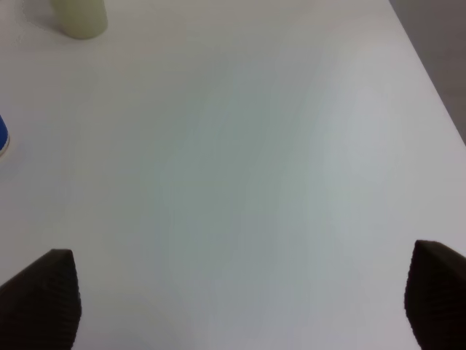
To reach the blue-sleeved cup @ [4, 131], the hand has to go left.
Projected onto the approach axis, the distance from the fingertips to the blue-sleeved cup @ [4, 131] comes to 29 cm.
